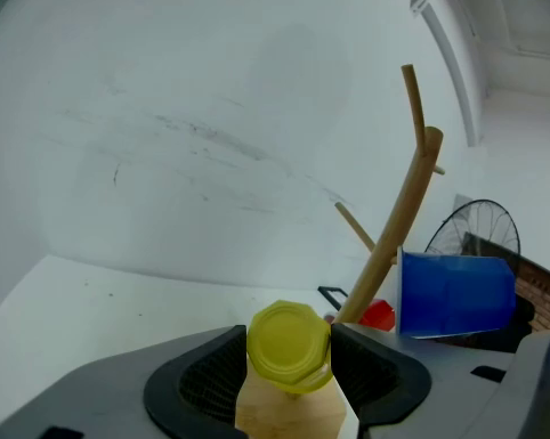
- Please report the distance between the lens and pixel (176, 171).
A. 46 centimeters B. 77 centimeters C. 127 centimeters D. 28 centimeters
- D
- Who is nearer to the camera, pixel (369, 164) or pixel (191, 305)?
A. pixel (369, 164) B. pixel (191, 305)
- B
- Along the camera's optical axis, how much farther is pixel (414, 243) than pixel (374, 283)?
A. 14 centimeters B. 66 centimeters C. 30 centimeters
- B
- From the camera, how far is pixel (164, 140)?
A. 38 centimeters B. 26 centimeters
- B
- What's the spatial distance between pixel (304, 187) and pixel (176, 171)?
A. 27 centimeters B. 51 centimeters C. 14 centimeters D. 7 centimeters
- A
